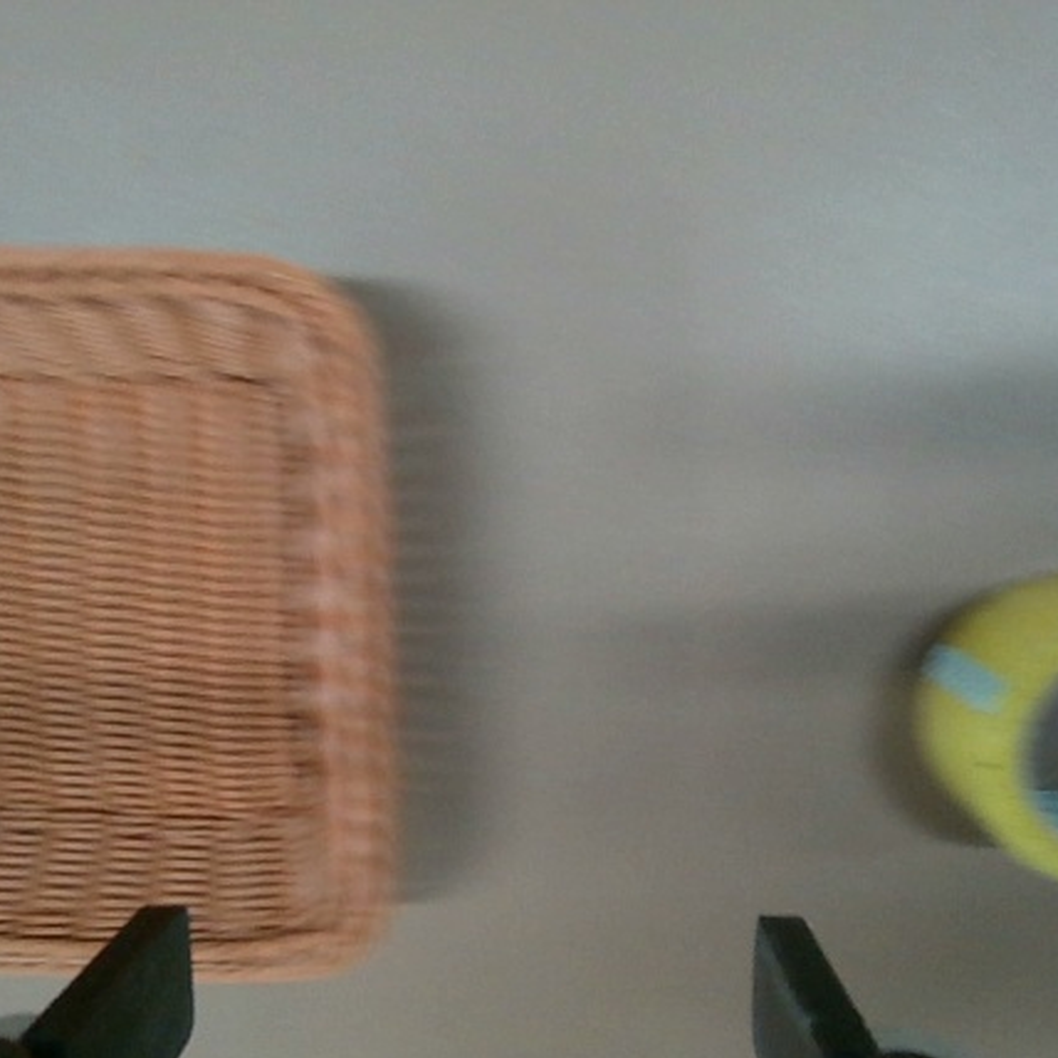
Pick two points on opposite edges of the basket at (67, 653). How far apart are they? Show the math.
True size ~ 23.9 cm
Edge pixels: (65, 250), (65, 970)
Size in the image = 970 - 250 = 720 px
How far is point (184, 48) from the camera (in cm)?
32.0
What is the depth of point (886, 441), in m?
0.353
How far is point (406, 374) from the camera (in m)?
0.344
